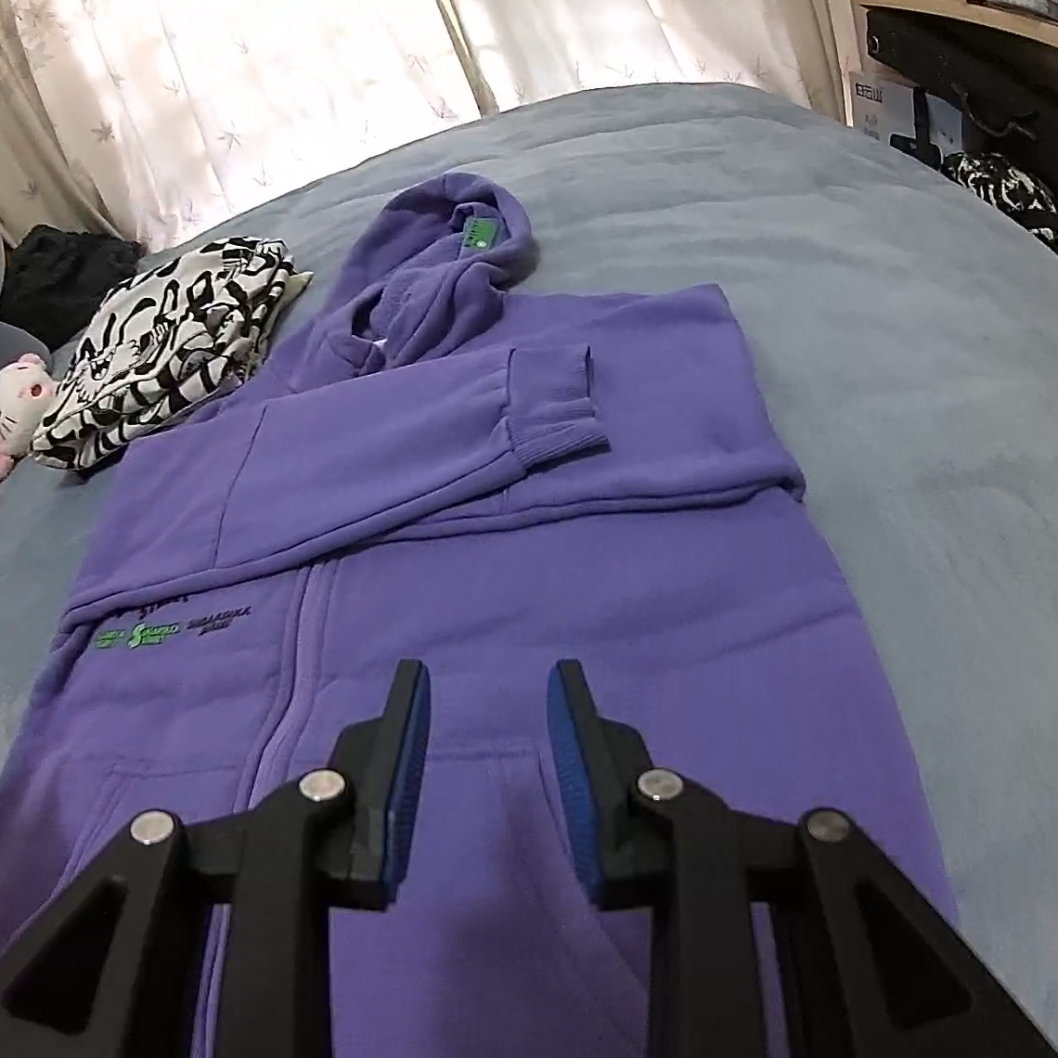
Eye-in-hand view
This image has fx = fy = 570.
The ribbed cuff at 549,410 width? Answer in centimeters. 4.7 centimeters
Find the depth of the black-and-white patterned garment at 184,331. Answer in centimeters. 45.9 centimeters
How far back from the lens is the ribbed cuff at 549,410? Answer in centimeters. 30.1 centimeters
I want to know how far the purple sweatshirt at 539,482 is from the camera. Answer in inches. 11.1 inches
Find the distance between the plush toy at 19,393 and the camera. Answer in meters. 0.607 meters
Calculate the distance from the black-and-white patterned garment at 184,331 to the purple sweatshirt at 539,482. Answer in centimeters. 39.4 centimeters
